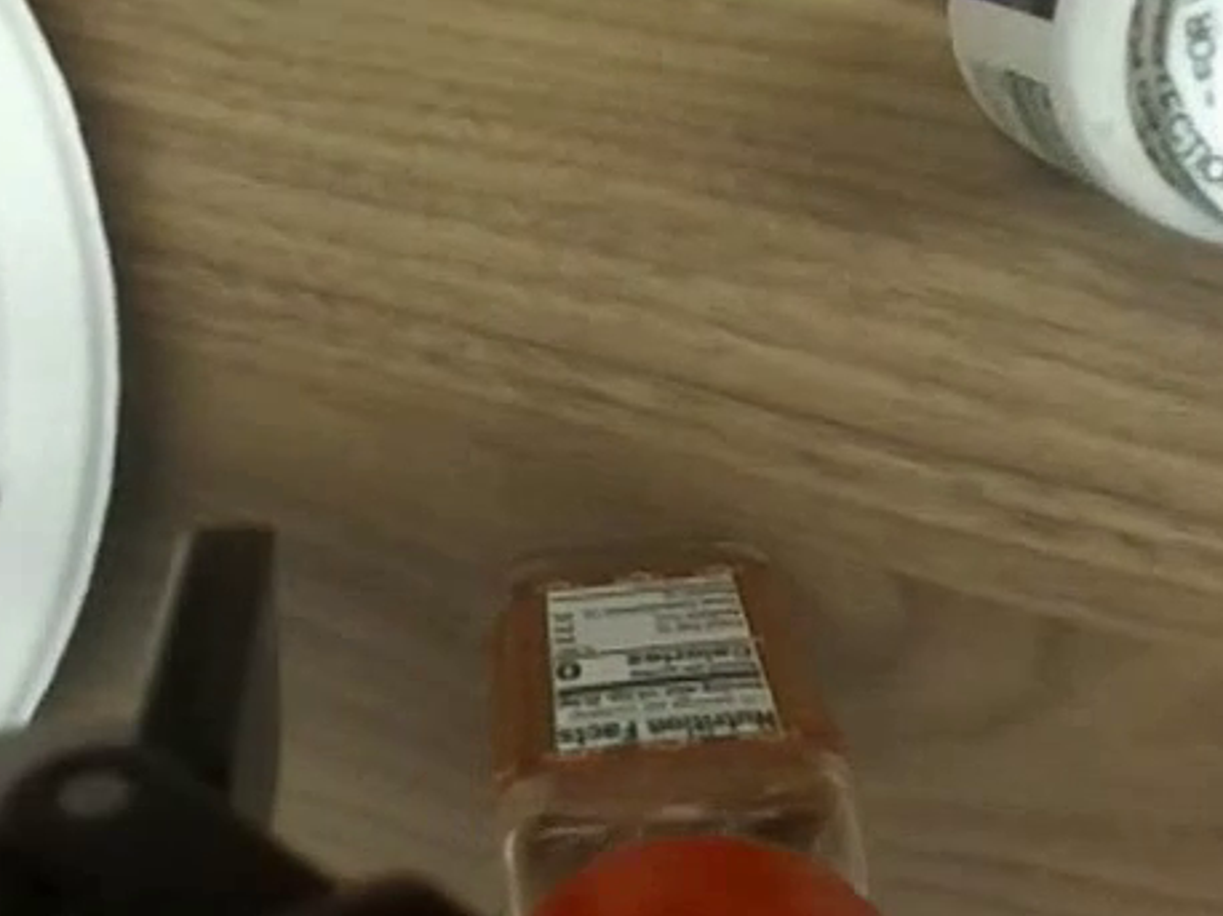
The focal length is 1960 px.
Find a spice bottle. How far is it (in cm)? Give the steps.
Location: (682, 847)
Edges: (499, 827), (847, 770)
Span in the image = √((847 − 499)² + (827 − 770)²) = 353 px
Real span ≈ 4.0 cm
Distance = focal length × real span / span in the image = 1960 × 4.0 / 353 = 22.2 cm
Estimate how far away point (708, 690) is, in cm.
24.1
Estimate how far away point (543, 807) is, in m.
0.224
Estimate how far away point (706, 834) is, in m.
0.210
